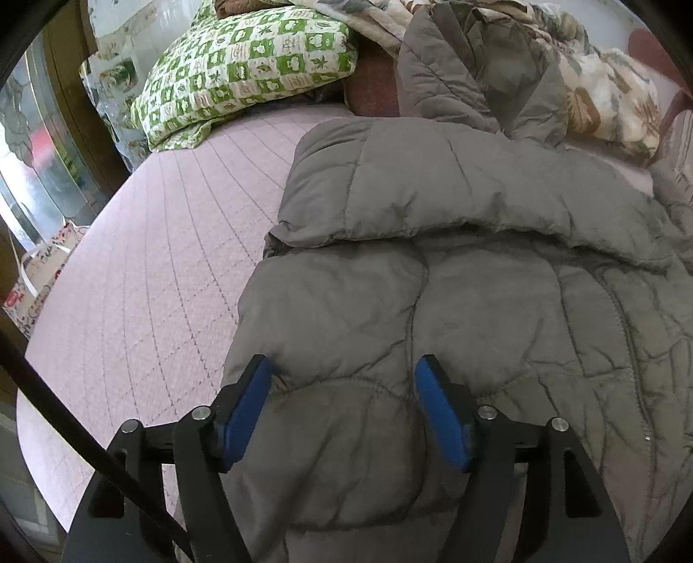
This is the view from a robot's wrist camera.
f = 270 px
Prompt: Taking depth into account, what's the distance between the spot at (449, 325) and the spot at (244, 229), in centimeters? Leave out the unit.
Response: 19.5

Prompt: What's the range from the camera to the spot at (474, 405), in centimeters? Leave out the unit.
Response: 7.5

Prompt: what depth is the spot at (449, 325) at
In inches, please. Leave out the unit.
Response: 4.7

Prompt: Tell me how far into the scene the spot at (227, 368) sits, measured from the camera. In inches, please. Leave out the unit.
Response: 4.8

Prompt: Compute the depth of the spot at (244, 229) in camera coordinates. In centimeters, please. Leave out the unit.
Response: 23.1

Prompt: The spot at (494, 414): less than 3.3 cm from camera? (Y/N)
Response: N

